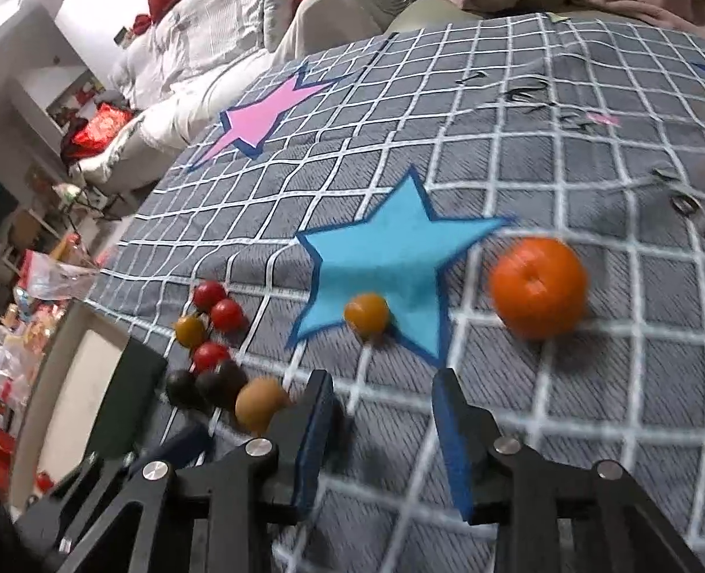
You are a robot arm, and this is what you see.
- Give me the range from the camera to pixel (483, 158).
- It's 19.4 cm away.
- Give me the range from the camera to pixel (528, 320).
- It's 11.6 cm away.
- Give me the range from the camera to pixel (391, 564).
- It's 10.5 cm away.
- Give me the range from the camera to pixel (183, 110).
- It's 121.9 cm away.
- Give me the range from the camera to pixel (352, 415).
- It's 14.7 cm away.
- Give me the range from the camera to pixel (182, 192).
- It's 37.2 cm away.
